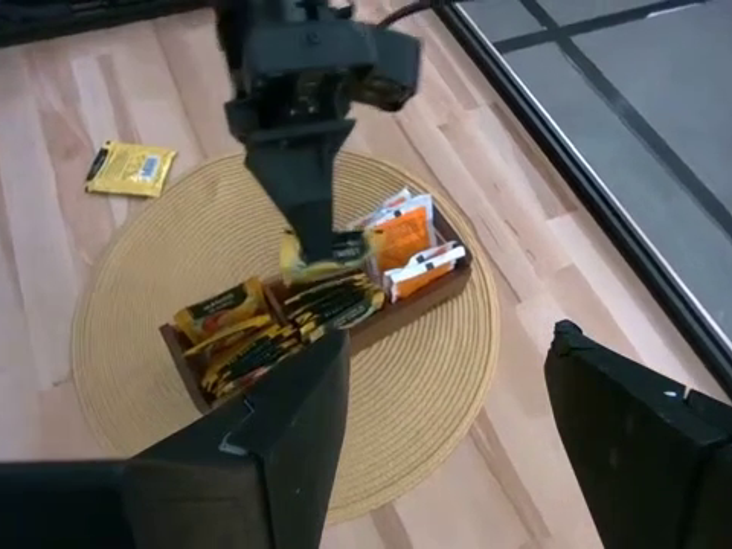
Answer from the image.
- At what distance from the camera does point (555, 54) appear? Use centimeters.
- I'd say 195.7 centimeters.
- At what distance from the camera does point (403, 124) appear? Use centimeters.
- I'd say 56.8 centimeters.
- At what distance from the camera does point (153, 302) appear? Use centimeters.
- I'd say 45.5 centimeters.
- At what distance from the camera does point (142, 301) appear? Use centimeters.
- I'd say 45.6 centimeters.
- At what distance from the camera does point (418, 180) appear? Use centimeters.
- I'd say 52.8 centimeters.
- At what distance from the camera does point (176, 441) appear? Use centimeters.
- I'd say 6.4 centimeters.
